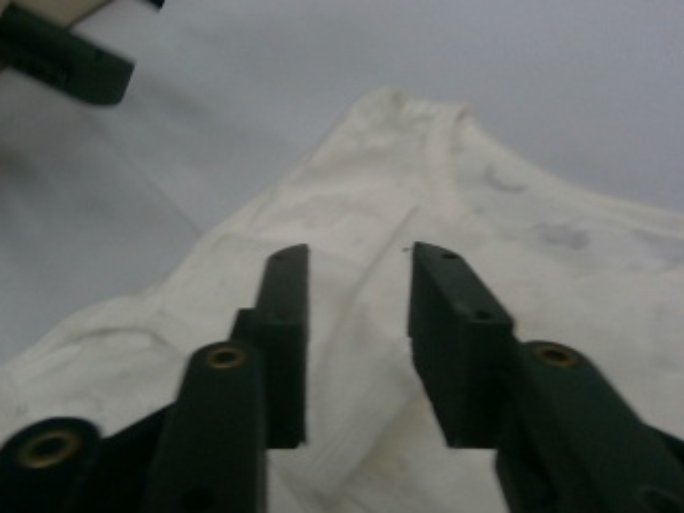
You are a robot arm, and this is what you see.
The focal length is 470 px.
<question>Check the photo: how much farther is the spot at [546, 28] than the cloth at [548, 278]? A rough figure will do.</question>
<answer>7 cm.</answer>
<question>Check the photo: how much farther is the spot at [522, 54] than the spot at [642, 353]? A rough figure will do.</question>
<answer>8 cm.</answer>
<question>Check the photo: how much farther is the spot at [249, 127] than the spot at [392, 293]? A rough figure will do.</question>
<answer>6 cm.</answer>
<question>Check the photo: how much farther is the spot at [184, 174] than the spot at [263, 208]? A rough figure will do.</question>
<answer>3 cm.</answer>
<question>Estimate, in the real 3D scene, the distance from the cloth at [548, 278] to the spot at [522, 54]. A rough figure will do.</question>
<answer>12 cm.</answer>
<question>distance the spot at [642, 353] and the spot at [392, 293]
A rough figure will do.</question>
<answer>8 cm.</answer>
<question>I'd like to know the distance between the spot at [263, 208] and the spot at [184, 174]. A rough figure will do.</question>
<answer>6 cm.</answer>
